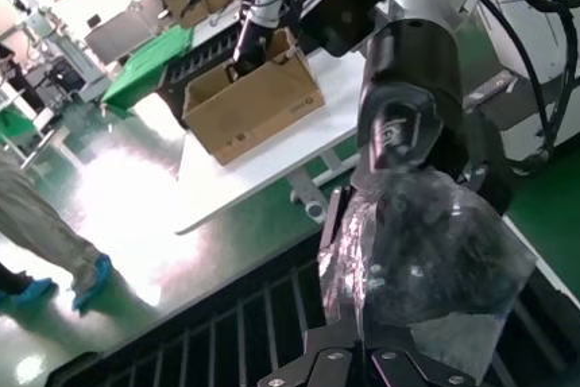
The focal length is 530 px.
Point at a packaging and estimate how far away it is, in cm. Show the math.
Position in the image: (231, 117)
Opposite edges: (193, 132), (306, 64)
Apparent size = √((306 - 193)² + (132 - 64)²) = 132 px
Actual size ≈ 31.1 cm
Distance from the camera = focal length · actual size / apparent size = 530 · 31.1 / 132 = 124.9 cm
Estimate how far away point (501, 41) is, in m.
1.743
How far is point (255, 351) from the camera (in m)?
0.575
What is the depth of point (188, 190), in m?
1.297
